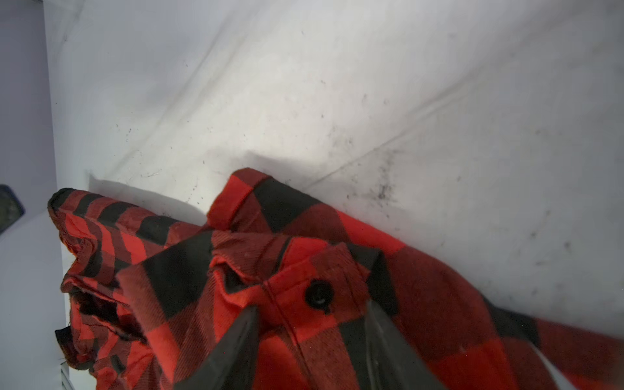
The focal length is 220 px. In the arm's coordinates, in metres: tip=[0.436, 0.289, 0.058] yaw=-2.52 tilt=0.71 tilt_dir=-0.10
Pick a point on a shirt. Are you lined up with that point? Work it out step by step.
Shirt: pixel (338, 270)
Spot straight below the gripper: (306, 315)
Gap right in the picture ~ 0.011 m
Gap up in the picture ~ 0.018 m
Picture right, in the arm's axes = (cos(yaw), sin(yaw)) = (cos(-2.52), sin(-2.52)) = (-0.813, -0.582)
Picture up, in the arm's axes = (-sin(yaw), cos(yaw)) = (0.582, -0.813)
Move = gap right * picture right + gap up * picture up = 0.011 * (-0.813, -0.582) + 0.018 * (0.582, -0.813) = (0.002, -0.021) m
Target = tip + move = (0.436, 0.289) + (0.002, -0.021) = (0.438, 0.268) m
Length of the move = sqrt(0.002**2 + (-0.021)**2) = 0.021 m
Lined up (within 0.02 m)? 0.021 >= 0.02, so no
